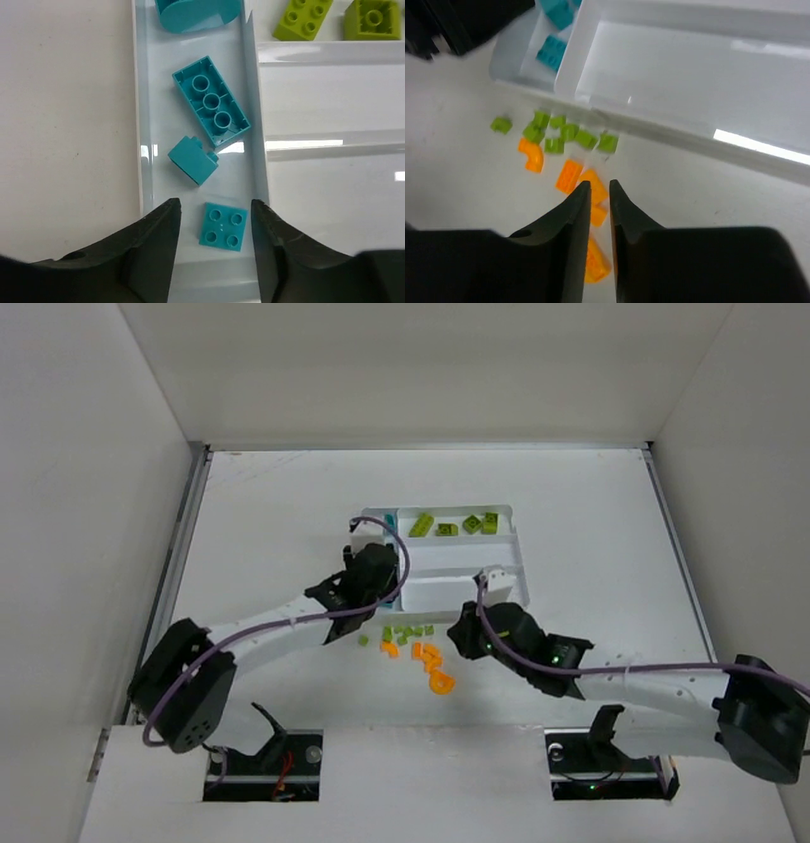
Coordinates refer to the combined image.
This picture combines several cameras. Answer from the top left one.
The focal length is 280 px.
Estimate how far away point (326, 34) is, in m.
0.24
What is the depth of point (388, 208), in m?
0.24
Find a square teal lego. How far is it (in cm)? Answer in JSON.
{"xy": [224, 226], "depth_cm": 20.4}
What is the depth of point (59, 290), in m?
0.05
